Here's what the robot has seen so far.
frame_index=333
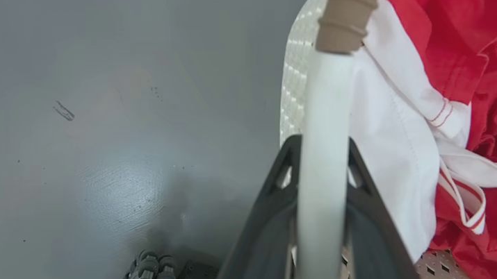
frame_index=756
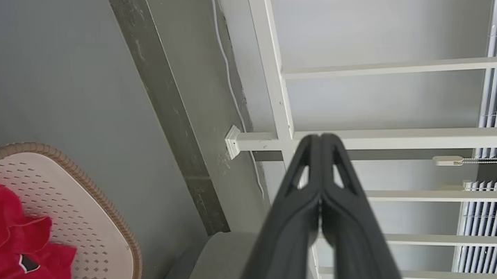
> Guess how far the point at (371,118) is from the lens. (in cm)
107.1 cm.
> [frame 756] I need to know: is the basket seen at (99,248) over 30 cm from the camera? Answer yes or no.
Yes.
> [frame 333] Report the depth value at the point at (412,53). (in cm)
15.0 cm.
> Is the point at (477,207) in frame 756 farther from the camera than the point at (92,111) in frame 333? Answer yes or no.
Yes.
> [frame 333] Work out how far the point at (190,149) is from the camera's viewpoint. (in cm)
44.4 cm.
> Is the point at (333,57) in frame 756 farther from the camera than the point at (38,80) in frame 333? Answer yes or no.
Yes.
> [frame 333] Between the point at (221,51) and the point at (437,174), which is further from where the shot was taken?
The point at (221,51).
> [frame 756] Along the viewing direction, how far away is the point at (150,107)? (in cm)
78.3 cm.
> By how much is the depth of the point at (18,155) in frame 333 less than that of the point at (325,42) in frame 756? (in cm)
55.9 cm.
